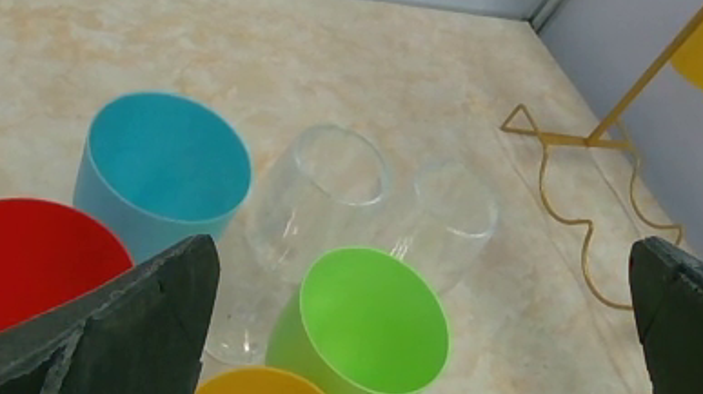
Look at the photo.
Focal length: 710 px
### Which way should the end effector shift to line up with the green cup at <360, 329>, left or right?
Left!

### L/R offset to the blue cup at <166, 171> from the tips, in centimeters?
Approximately 14.8 centimeters to the left.

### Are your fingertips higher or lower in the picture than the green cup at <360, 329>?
The fingertips are higher in the picture.

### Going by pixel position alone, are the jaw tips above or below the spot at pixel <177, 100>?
In the photo, the jaw tips are below the spot at pixel <177, 100>.

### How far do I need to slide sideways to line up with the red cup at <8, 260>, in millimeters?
Something like 182 millimeters to the left.

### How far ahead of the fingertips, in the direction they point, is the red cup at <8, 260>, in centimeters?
8.3 centimeters more.

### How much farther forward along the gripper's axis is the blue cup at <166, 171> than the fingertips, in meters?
Roughly 0.175 meters ahead of the tips.

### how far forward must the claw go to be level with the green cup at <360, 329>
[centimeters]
Something like 10.7 centimeters.

